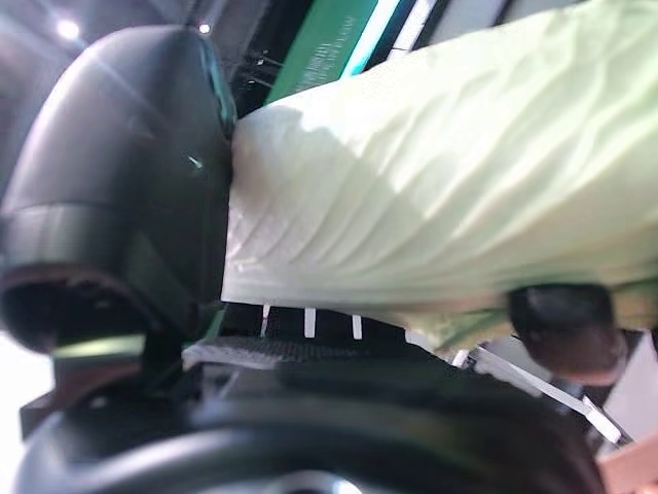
For this image, is the point at <128, 384> less than 8 cm away from the camera? Answer: yes
